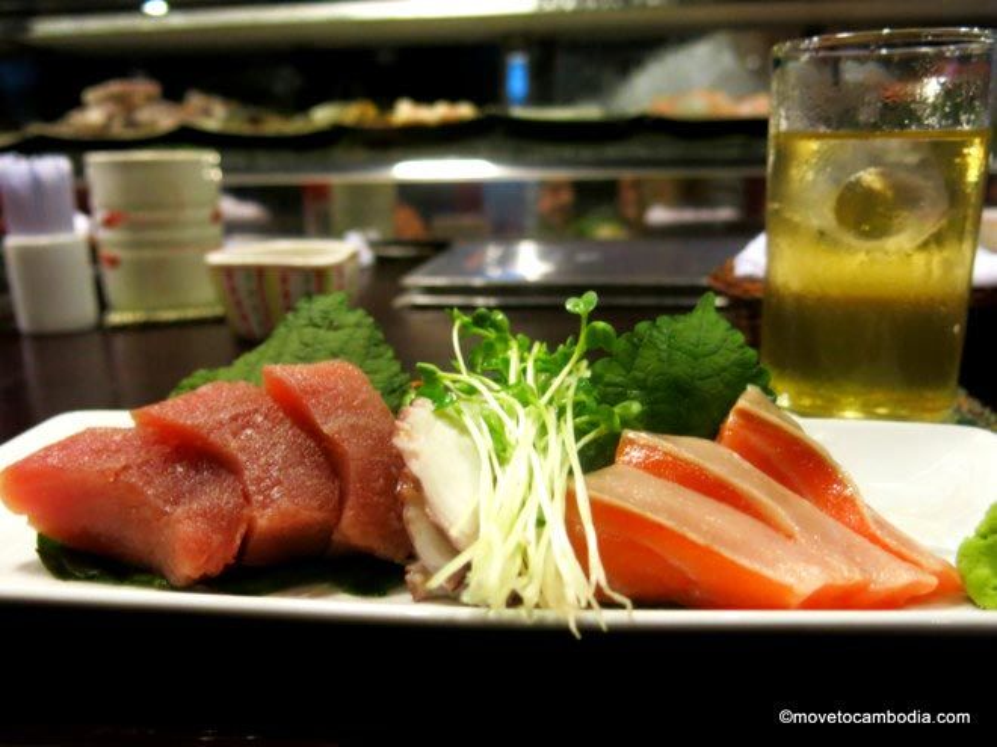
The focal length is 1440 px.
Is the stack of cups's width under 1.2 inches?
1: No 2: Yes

1

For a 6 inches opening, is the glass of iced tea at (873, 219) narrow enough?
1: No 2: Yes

2

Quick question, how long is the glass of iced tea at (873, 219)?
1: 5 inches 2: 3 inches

1

